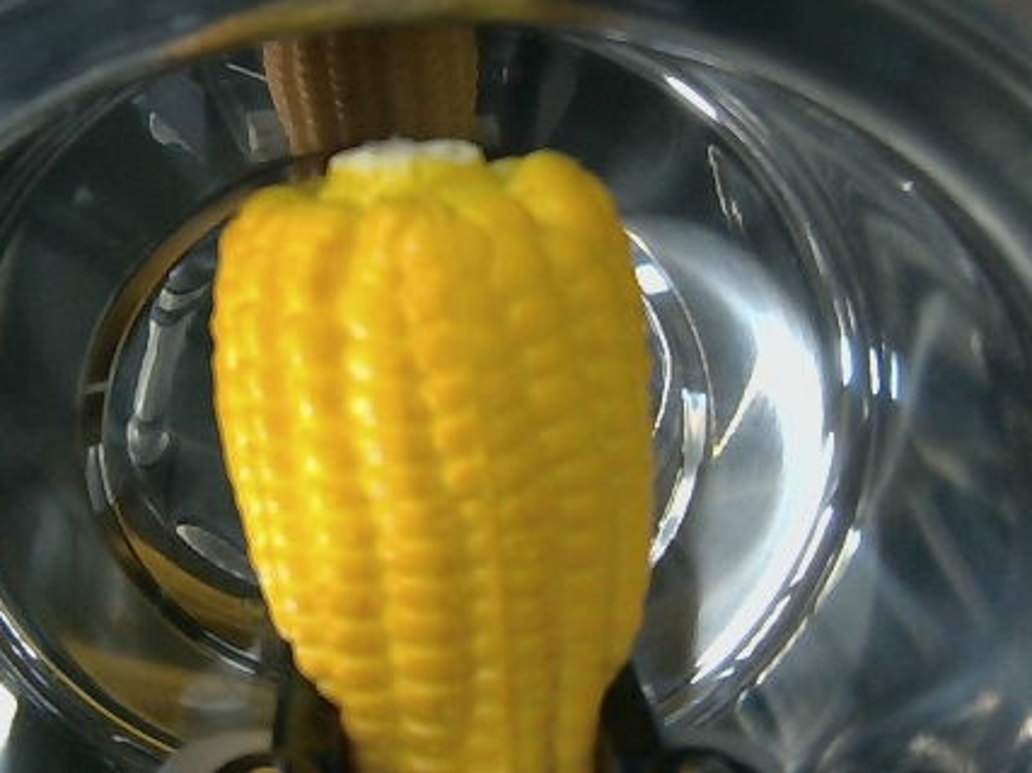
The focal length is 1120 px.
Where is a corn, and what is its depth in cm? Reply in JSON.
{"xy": [433, 472], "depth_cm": 11.7}
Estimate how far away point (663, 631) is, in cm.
24.6
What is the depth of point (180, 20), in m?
0.129
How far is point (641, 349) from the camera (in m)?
0.131
